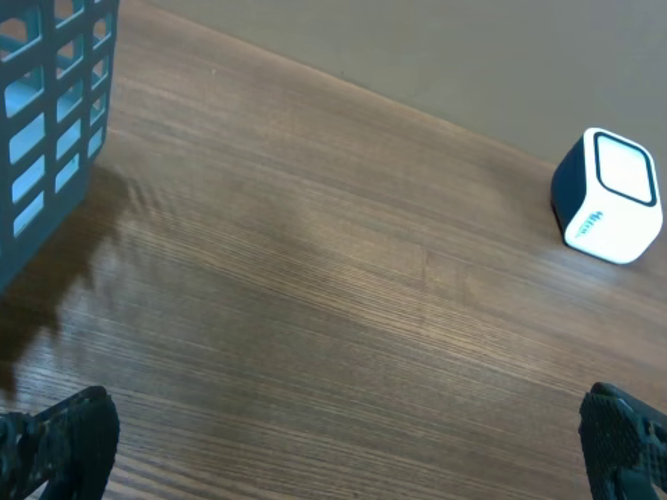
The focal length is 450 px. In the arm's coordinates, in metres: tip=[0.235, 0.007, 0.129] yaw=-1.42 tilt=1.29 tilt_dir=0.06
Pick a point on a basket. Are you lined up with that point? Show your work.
Basket: pixel (9, 60)
Where the gripper would land if it went straight down: below the picture
Gap right in the picture ≈ -0.125 m
Gap up in the picture ≈ 0.114 m
Picture right, in the arm's axes = (cos(yaw), sin(yaw)) = (cos(-1.42), sin(-1.42)) = (0.150, -0.989)
Picture up, in the arm's axes = (-sin(yaw), cos(yaw)) = (0.989, 0.150)
Move = gap right * picture right + gap up * picture up = -0.125 * (0.150, -0.989) + 0.114 * (0.989, 0.150) = (0.094, 0.141) m
Target = tip + move = (0.235, 0.007) + (0.094, 0.141) = (0.329, 0.148) m
Distance to move = sqrt(0.094^2 + 0.141^2) = 0.169 m
Lined up (within 0.02 m)? 0.169 >= 0.02, so no
